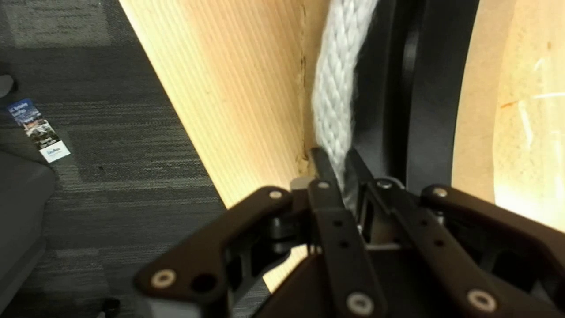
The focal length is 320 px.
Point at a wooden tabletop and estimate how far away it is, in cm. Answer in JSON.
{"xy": [208, 74], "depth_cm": 22.1}
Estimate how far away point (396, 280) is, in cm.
8.3
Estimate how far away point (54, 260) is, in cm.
131.8
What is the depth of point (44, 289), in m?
1.363
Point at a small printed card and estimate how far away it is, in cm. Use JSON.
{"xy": [39, 130], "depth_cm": 111.0}
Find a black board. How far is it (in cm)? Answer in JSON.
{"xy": [435, 66], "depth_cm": 15.0}
